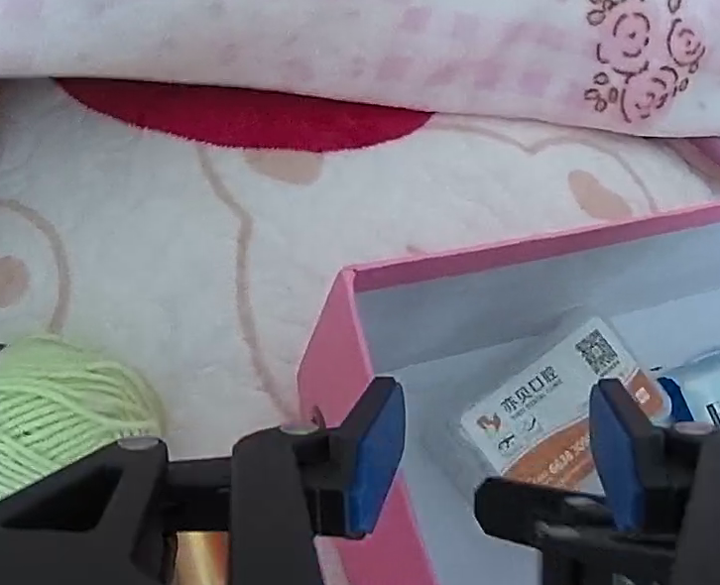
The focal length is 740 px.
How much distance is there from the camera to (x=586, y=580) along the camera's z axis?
0.16 meters

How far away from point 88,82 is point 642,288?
262 mm

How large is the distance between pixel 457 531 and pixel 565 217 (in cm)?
16.3

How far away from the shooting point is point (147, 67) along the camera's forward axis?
0.858ft

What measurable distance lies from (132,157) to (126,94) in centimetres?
3.2

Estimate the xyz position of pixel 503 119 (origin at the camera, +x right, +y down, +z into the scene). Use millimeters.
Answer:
(71, -87, 361)

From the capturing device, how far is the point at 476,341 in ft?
0.97

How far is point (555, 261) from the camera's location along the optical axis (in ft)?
0.76

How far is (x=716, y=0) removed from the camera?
33.2 centimetres

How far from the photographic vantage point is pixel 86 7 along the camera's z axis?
21.8 cm

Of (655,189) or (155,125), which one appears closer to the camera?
(155,125)

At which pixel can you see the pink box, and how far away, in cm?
[341, 364], 20.6 cm

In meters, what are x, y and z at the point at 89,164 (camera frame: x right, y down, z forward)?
(-0.117, -0.052, 0.299)

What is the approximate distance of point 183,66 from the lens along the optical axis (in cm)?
26.8

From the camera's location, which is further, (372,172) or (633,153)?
(633,153)

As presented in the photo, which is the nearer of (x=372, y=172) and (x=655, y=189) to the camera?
(x=372, y=172)

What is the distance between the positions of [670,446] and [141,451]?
78 mm

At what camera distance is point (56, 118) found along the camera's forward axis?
304 mm
